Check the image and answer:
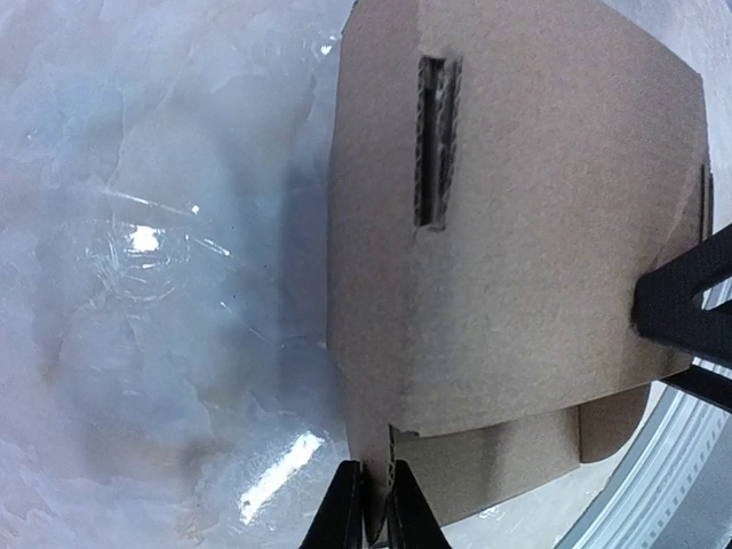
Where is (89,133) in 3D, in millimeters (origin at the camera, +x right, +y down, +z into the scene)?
(-82, -42, 95)

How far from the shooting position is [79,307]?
99mm

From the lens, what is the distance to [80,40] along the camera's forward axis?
0.292 feet

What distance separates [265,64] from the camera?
0.110 meters

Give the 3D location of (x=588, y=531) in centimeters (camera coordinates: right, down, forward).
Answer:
(13.7, 15.9, 18.9)

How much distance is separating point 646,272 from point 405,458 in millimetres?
88

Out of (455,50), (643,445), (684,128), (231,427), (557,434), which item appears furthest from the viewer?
(643,445)

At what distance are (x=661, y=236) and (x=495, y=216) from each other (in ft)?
0.190

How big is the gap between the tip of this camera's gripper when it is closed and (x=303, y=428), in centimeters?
3.8

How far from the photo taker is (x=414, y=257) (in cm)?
6.3

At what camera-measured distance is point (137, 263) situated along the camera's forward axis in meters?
0.104

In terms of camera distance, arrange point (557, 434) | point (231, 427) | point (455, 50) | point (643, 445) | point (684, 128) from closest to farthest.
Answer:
point (455, 50)
point (684, 128)
point (231, 427)
point (557, 434)
point (643, 445)

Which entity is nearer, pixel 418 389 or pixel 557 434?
pixel 418 389

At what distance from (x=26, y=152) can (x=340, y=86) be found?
0.100 metres

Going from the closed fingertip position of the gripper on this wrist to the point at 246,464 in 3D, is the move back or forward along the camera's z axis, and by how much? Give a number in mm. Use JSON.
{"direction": "forward", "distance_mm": 26}

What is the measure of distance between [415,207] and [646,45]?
0.280 feet

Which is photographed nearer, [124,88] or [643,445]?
[124,88]

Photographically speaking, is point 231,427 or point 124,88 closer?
point 124,88

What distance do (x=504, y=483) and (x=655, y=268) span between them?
0.098 meters

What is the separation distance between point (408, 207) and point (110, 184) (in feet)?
0.296

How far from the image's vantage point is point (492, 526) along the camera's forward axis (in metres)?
0.160

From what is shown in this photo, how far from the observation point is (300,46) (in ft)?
0.370

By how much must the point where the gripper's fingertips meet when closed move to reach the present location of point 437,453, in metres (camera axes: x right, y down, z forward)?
(0.022, 0.008, 0.028)

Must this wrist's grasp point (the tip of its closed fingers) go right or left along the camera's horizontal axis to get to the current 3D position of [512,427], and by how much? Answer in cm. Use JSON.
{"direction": "right", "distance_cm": 5.3}

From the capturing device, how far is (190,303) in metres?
0.111

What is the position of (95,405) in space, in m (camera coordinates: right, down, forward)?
(-0.085, 0.041, 0.103)

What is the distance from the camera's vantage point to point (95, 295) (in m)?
0.101
